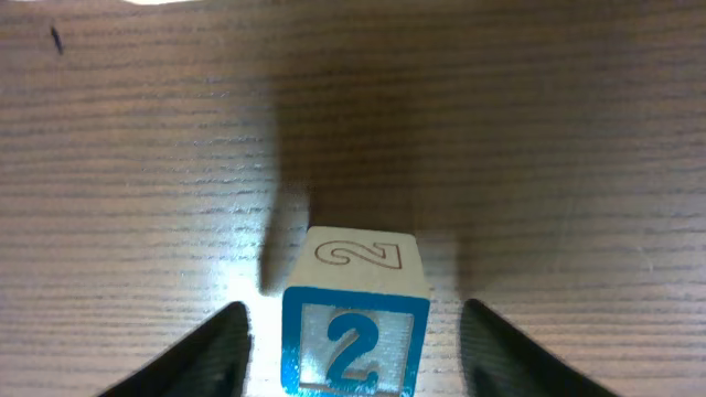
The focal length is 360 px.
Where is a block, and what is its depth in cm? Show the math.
Location: (356, 292)
Opposite edges: (282, 310), (427, 313)
Apparent span = sqrt((427 - 282)**2 + (313 - 310)**2) = 145 px
True span ~ 2.8 cm
Depth = focal length * true span / apparent span = 360 * 2.8 / 145 = 7.0 cm
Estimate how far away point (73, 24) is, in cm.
8.7
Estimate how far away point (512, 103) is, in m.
0.09
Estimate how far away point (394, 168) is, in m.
0.09
